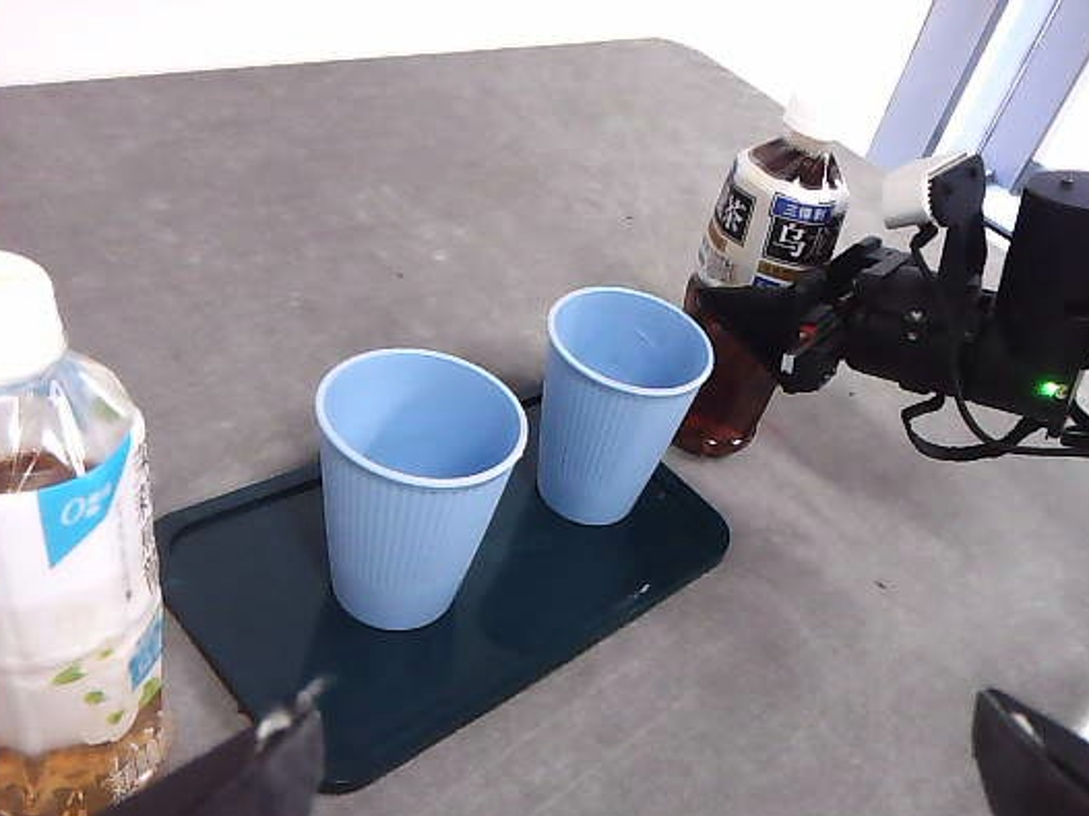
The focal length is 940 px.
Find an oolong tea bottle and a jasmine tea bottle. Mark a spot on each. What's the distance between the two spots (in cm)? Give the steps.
Oolong tea bottle: pixel (771, 271), depth ≈ 50.9 cm
Jasmine tea bottle: pixel (56, 558), depth ≈ 24.6 cm
Gap across the image ≈ 26.0 cm
Depth gap = 50.9 - 24.6 = 26.3 cm
Distance = √(gap across the image² + depth gap²) = √(26.0² + 26.3²) = 37.0 cm
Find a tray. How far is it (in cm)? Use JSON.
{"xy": [596, 600], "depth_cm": 48.2}
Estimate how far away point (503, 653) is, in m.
0.443
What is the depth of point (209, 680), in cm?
39.4
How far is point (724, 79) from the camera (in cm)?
108.7
